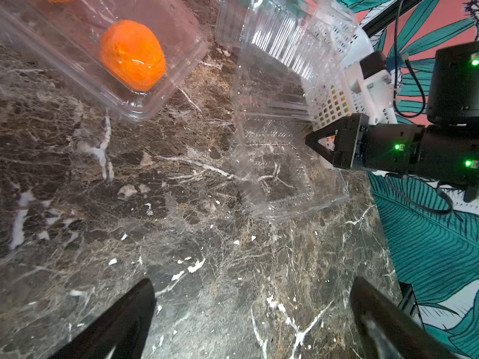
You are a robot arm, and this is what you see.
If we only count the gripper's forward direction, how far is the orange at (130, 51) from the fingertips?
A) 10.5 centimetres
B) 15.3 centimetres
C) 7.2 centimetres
B)
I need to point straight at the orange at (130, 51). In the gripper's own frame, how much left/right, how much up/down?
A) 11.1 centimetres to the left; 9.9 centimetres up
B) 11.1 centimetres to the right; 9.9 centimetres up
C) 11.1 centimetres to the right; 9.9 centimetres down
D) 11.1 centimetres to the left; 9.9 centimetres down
A)
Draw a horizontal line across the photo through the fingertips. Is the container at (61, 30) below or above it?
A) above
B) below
A)
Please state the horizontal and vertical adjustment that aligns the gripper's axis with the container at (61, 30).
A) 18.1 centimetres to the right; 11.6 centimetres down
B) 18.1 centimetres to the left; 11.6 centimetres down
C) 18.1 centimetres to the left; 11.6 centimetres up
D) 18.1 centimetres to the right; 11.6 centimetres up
C)
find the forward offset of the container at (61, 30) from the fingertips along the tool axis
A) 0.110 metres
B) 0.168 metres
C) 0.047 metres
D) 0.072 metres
B)
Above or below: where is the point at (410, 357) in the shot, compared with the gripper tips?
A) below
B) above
A)
